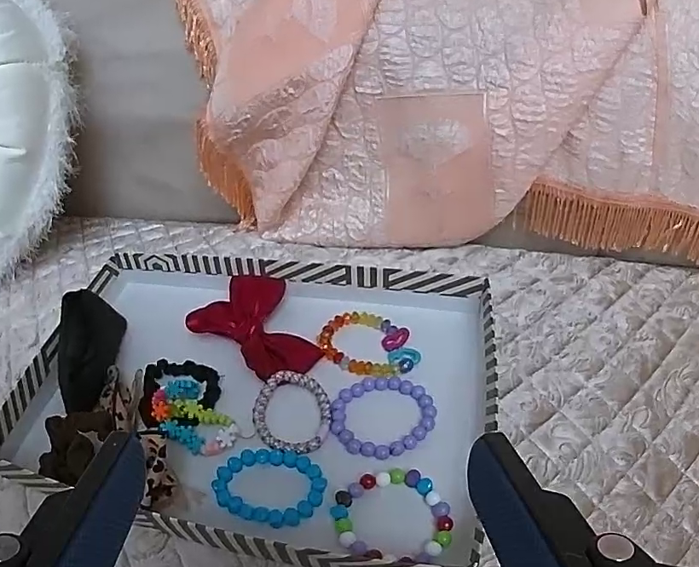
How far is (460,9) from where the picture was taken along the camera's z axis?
1.304ft

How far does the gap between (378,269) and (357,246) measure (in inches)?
3.72

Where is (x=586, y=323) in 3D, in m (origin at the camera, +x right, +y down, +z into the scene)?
(0.196, 0.031, 0.404)

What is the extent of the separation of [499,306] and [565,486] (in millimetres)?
169

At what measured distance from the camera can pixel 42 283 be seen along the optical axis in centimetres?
48.9

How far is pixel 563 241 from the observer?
469 millimetres

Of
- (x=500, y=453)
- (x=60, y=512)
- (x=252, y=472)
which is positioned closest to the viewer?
(x=60, y=512)

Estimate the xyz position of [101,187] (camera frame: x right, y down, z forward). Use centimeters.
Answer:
(-30.6, -12.2, 59.4)

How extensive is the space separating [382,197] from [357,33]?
0.494 feet

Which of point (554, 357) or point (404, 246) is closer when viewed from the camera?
point (554, 357)

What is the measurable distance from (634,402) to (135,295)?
42.7cm

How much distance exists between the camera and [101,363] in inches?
13.67

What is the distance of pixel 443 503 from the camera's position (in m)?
0.284

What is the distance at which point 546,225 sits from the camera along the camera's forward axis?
1.486ft

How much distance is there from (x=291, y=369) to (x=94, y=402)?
14.6 centimetres

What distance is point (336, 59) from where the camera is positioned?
1.370 ft

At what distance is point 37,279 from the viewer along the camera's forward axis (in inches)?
19.47

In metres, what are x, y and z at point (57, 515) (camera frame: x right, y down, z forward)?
(-0.051, 0.041, 0.076)

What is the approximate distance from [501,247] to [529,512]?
0.429m

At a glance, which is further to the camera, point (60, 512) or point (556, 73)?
point (556, 73)

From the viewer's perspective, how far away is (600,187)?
411 millimetres

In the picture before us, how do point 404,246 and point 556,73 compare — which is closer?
point 556,73

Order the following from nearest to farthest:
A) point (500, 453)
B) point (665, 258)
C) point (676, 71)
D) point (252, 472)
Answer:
1. point (500, 453)
2. point (252, 472)
3. point (676, 71)
4. point (665, 258)
